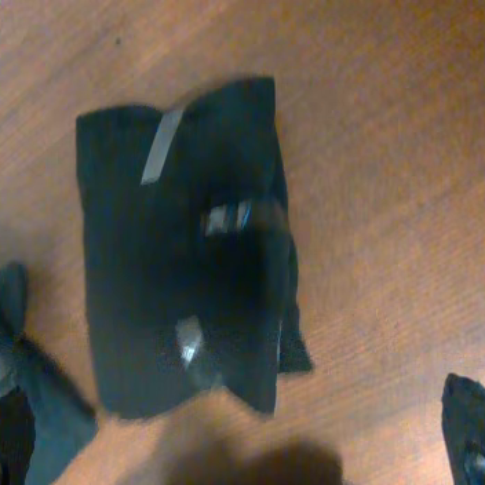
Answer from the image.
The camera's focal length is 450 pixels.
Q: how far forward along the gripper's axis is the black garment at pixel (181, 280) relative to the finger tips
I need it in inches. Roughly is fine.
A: 5 inches
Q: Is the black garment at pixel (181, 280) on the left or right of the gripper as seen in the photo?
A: left
